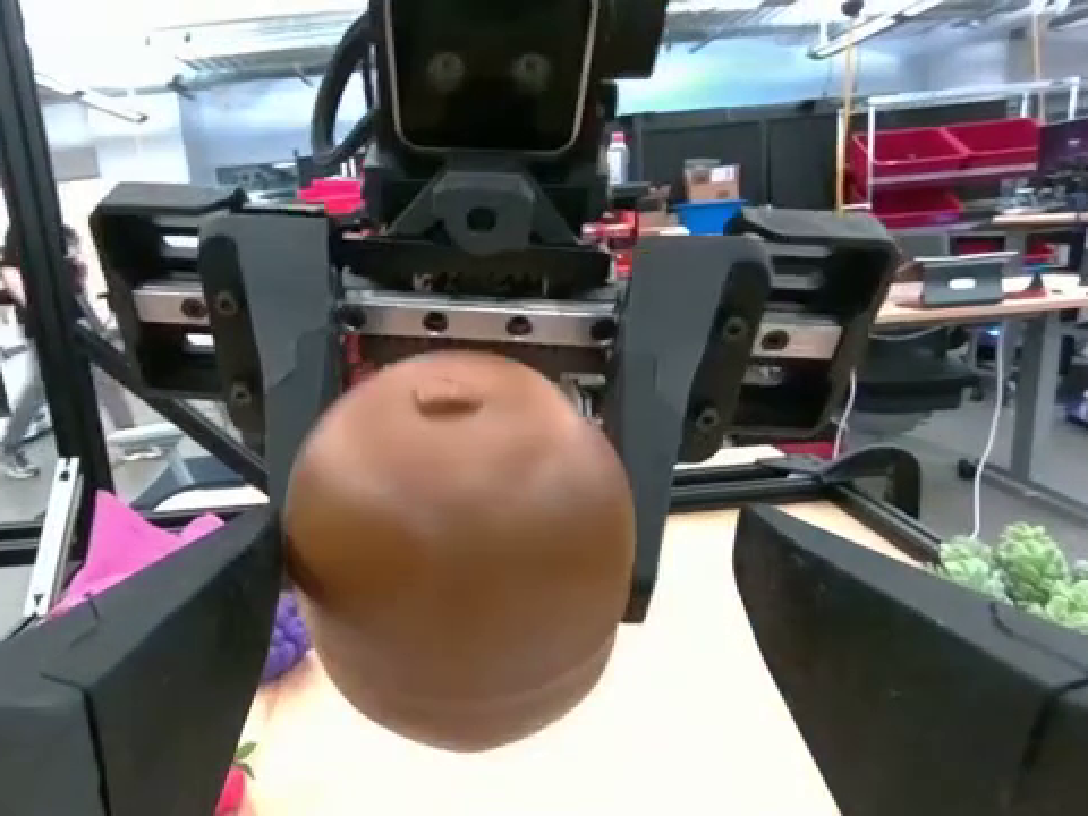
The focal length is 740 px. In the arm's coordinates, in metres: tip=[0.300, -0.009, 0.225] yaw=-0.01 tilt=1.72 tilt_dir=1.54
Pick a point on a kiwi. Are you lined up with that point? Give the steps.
Kiwi: at (454, 558)
Spot straight below the gripper: (506, 537)
Offset right in the image ≈ -0.008 m
Offset up in the image ≈ -0.018 m
Image right, in the arm's axes = (cos(yaw), sin(yaw)) = (cos(-0.01), sin(-0.01)) = (1.000, -0.010)
Image up, in the arm's axes = (-sin(yaw), cos(yaw)) = (0.010, 1.000)
Move = offset right × image right + offset up × image up = -0.008 × (1.000, -0.010) + (-0.018) × (0.010, 1.000) = (-0.008, -0.018) m
Goal = tip + move = (0.300, -0.009) + (-0.008, -0.018) = (0.292, -0.027) m
Length of the move = √((-0.008)² + (-0.018)²) = 0.01970 m
Lined up (within 0.02 m)? 0.01970 < 0.02, so yes
